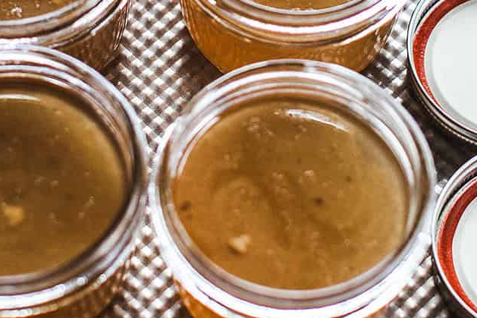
[request] How far back from the lens is the jar rim at (x=285, y=299)?
[reply] 79.1 cm.
[request] From where this photo was taken, how far away is the spot at pixel (x=334, y=100)?
[reply] 84.6 cm.
[request] Is the spot at pixel (x=341, y=14) less than 100 cm from the camera?
[reply] Yes.
[request] Depth of the spot at pixel (x=205, y=227) from the viewer?
[reply] 81.9 cm.
[request] dist the jar rim at (x=285, y=299) to the spot at pixel (x=326, y=165)?
[reply] 6.3 cm.
